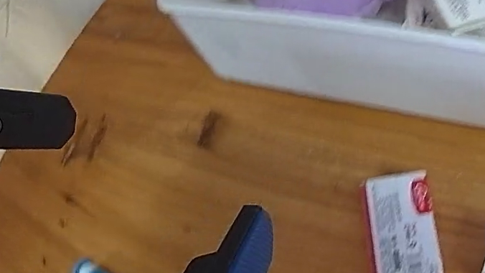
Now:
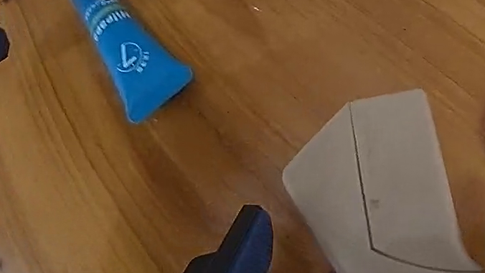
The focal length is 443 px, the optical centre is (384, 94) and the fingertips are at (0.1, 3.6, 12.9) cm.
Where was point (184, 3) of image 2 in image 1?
out of view
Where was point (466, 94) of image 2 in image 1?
[352, 271]
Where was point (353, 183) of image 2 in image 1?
out of view
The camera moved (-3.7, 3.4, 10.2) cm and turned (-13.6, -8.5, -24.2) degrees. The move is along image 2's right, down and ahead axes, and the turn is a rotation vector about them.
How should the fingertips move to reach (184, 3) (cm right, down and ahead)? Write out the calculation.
In image 1: out of view, so can't triangulate
Depth ≈ 17.3 cm
Right of the camera ≈ -8.5 cm
Down from the camera ≈ -3.9 cm
Offset = (right, down, depth) − fingertips = (-8.5, -3.9, 17.3) − (0.1, 3.6, 12.9) = (-8.6, -7.5, 4.4) cm
Would closing now pinch that exact spot? no
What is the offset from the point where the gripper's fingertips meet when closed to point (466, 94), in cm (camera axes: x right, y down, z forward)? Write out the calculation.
In image 1: (352, 271)
Lens distortion: too large to triangulate
Depth ≈ 15.0 cm
Right of the camera = (x − centre x) × depth ÷ focal length = (466 − 384) × 15.0 ÷ 443 = 2.8 cm
Down from the camera = (y − centre y) × depth ÷ focal length = (94 − 94) × 15.0 ÷ 443 = 0.0 cm
Offset = (right, down, depth) − fingertips = (2.8, 0.0, 15.0) − (0.1, 3.6, 12.9) = (2.7, -3.6, 2.1) cm
Would closing now pinch that exact spot? no
